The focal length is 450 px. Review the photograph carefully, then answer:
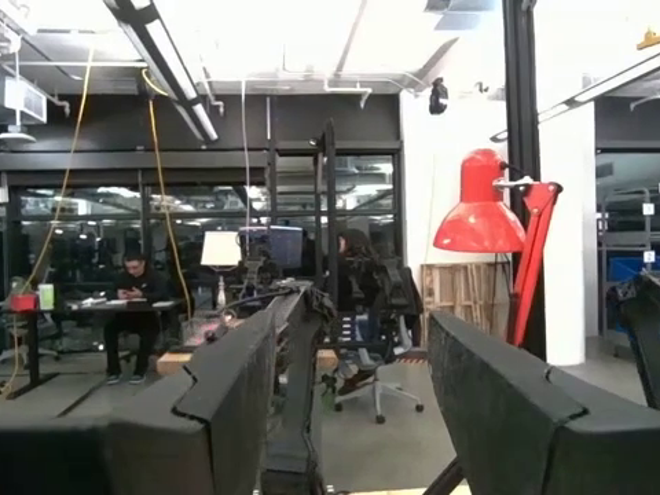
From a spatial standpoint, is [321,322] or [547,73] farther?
[547,73]

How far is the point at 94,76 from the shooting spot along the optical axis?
455.8 centimetres

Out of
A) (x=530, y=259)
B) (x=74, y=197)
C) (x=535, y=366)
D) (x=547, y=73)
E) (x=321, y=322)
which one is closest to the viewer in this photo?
(x=535, y=366)

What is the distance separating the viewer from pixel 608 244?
488.5 cm

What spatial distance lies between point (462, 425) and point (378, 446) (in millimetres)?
2995

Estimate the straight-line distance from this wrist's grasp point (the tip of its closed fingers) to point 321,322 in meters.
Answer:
0.660

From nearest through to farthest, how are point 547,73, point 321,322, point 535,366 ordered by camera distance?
1. point 535,366
2. point 321,322
3. point 547,73

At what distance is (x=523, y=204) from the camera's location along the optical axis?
595mm

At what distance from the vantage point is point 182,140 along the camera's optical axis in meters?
5.003

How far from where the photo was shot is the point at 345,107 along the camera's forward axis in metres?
5.265

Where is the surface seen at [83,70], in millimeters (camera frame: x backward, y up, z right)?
(-4422, 1801, -2517)

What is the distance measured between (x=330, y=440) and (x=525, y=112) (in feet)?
8.846

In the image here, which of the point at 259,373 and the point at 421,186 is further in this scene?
the point at 421,186

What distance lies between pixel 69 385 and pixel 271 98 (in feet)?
12.072

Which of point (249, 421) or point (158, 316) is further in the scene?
point (158, 316)

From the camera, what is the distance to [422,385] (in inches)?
151.47

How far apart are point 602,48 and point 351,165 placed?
9.190 ft

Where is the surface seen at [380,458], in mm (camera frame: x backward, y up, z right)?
(-2667, -1269, 299)

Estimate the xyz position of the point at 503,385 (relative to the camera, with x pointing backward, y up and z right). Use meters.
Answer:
(-0.073, -0.022, 0.028)

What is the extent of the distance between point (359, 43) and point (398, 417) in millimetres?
3238

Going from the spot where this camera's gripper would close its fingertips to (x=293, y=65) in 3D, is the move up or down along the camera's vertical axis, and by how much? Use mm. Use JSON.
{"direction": "up", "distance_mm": 1851}

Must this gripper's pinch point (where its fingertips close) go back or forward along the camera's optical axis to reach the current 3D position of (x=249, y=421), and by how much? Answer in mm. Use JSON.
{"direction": "back", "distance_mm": 32}

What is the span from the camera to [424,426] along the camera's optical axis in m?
3.083

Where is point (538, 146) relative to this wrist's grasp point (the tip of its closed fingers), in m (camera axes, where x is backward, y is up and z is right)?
(-0.533, 0.164, 0.289)

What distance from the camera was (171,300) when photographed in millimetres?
3831

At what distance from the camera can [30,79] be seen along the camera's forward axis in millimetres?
4571

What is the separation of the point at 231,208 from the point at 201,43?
5.836ft
